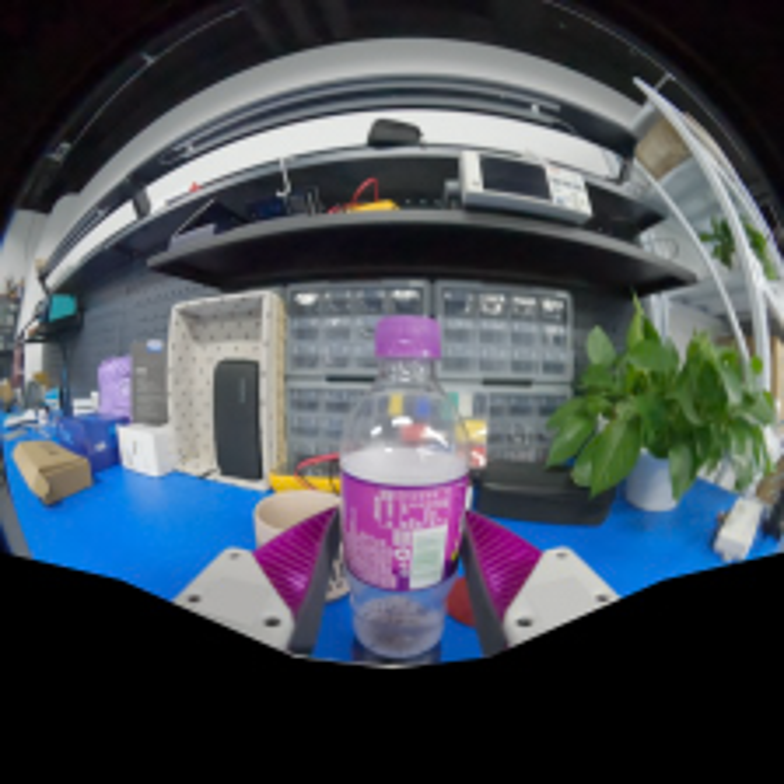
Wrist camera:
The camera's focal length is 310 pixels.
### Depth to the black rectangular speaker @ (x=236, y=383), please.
Around 48.0 cm.

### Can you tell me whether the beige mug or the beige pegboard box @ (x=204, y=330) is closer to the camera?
The beige mug.

